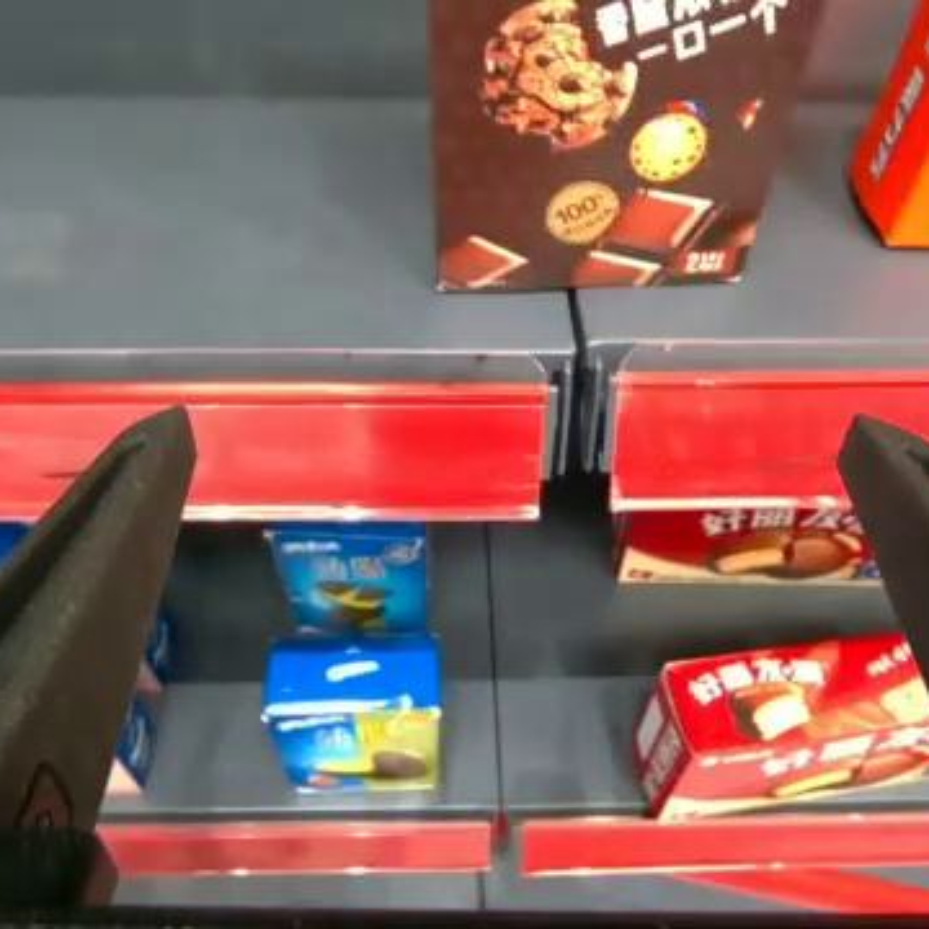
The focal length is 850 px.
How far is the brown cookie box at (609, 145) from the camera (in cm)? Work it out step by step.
True size ≈ 8.4 cm
Edges: (432, 145), (778, 145)
Size in the image = 778 - 432 = 346 px
Depth = focal length * true size / size in the image = 850 * 8.4 / 346 = 20.6 cm
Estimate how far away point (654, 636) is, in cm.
56.9
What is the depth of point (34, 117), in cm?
30.1
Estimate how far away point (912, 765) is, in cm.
48.1
